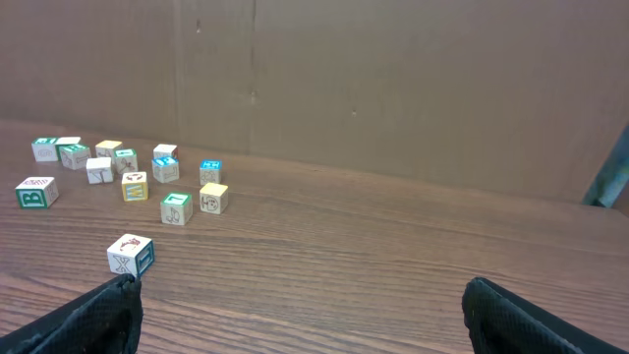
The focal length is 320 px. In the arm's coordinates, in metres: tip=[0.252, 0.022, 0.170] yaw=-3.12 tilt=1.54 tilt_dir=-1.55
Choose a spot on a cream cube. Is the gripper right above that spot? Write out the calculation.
Cream cube: at (175, 206)
Going straight down, the gripper lands: below the image
Offset right in the image ≈ -0.156 m
Offset up in the image ≈ 0.271 m
Image right, in the arm's axes = (cos(yaw), sin(yaw)) = (cos(-3.12), sin(-3.12)) = (-1.000, -0.022)
Image up, in the arm's axes = (-sin(yaw), cos(yaw)) = (0.022, -1.000)
Move = offset right × image right + offset up × image up = -0.156 × (-1.000, -0.022) + 0.271 × (0.022, -1.000) = (0.162, -0.268) m
Goal = tip + move = (0.252, 0.022) + (0.162, -0.268) = (0.414, -0.246) m
Length of the move = √(0.162² + (-0.268)²) = 0.313 m
Lined up (within 0.02 m)? 0.313 ≥ 0.02, so no
